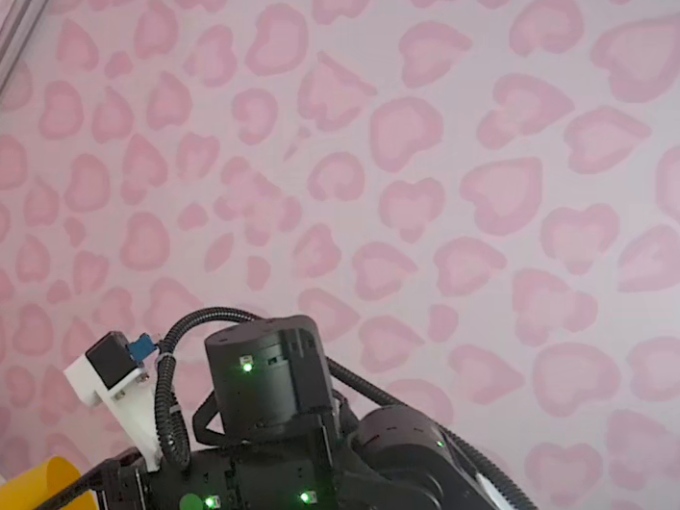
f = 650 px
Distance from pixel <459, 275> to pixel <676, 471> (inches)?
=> Estimated: 10.2 inches.
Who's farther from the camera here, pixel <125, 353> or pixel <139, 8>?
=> Pixel <139, 8>, it's more distant.
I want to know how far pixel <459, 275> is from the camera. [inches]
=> 30.7 inches from the camera.
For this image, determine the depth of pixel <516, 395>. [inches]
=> That's 30.4 inches.
